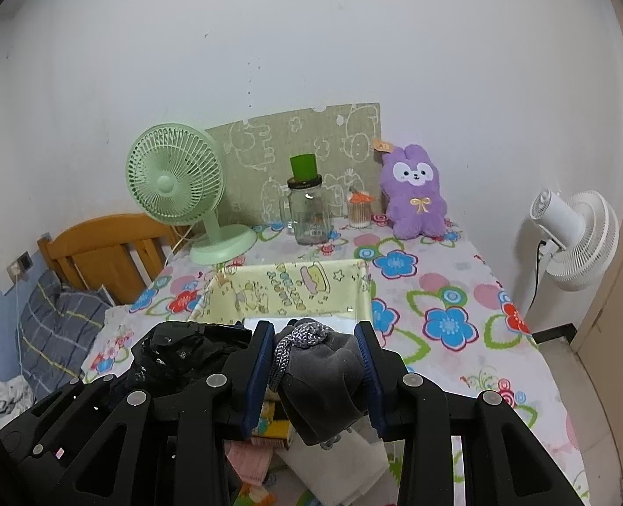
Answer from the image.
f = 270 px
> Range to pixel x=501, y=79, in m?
about 0.456 m
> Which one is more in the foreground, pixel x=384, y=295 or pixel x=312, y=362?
pixel x=312, y=362
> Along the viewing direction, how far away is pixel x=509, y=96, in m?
about 0.475 m
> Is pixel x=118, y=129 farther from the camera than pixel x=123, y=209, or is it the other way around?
pixel x=123, y=209
